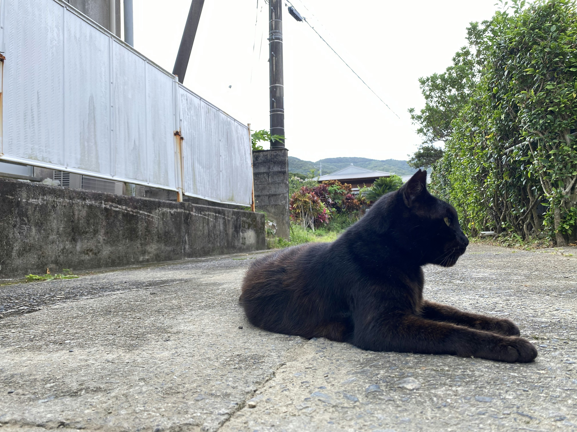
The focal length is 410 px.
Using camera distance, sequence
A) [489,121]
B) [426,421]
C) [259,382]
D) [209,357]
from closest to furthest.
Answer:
[426,421]
[259,382]
[209,357]
[489,121]

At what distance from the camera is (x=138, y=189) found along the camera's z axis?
5965 mm

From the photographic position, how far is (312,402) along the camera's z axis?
1.09 m

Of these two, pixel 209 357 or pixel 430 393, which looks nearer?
pixel 430 393

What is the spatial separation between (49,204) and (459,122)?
829 cm

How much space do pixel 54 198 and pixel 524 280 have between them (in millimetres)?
4104

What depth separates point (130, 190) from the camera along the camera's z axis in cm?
566

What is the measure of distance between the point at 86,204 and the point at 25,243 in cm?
76

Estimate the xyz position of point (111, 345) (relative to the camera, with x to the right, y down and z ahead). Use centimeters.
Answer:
(-73, 53, 167)

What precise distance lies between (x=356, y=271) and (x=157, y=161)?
4435 millimetres

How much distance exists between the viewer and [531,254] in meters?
4.88

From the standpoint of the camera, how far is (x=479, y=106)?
304 inches

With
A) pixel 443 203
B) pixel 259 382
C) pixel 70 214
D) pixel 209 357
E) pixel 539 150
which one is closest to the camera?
pixel 259 382

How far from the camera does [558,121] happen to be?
4844 mm

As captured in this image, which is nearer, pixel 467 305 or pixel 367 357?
pixel 367 357

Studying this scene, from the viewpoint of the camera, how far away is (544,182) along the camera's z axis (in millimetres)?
5164

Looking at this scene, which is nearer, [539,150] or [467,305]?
[467,305]

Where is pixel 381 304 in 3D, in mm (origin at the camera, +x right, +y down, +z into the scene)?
(379, 361, 1654)

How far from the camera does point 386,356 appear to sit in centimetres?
149

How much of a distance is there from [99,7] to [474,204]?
7.72m

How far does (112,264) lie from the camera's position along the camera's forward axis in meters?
4.55

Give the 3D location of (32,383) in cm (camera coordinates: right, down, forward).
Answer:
(-79, 52, 125)

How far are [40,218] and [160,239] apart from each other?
1.79m
